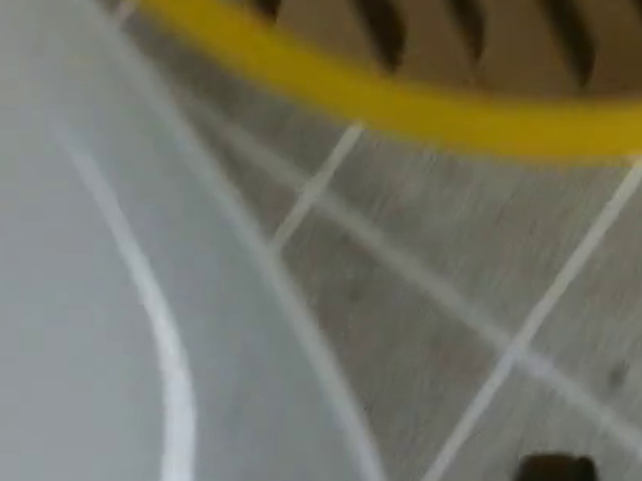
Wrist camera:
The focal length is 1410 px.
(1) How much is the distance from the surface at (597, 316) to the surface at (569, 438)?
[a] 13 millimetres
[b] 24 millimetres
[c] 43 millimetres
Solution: b
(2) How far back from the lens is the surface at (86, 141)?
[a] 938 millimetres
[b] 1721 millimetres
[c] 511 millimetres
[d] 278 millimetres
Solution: d
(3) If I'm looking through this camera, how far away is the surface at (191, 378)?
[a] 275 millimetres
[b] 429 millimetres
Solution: a
